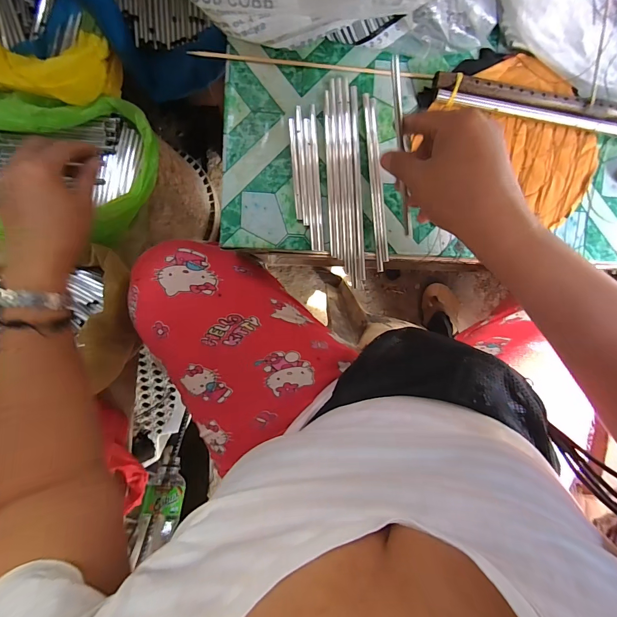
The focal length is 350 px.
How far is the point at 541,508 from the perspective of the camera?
0.211 m

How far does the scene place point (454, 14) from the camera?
0.979ft

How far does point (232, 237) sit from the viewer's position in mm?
337

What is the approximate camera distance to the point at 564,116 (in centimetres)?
32.1

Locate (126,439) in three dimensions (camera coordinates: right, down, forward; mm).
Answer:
(-234, 167, 461)

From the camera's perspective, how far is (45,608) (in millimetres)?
200

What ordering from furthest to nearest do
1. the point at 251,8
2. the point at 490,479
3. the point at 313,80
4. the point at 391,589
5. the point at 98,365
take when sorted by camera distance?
the point at 98,365 → the point at 313,80 → the point at 251,8 → the point at 490,479 → the point at 391,589

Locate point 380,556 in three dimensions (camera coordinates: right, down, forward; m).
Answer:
(0.043, 0.146, 0.211)

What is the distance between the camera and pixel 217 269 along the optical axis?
1.232 ft

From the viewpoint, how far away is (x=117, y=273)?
1.373ft

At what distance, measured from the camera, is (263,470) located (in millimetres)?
259

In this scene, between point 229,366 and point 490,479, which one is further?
point 229,366

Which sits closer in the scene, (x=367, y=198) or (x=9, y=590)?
(x=9, y=590)

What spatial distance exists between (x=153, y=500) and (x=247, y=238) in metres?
0.447

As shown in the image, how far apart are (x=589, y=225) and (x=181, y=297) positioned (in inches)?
16.90

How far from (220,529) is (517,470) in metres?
0.199

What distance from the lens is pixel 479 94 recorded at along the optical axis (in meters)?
0.317

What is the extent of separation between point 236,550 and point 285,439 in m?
0.088

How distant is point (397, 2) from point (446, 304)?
0.771m

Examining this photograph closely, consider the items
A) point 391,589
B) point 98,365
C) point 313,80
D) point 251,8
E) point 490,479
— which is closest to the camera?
point 391,589

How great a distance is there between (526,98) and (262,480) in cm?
40.6

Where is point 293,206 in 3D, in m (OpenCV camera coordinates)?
(-0.015, -0.101, 0.336)
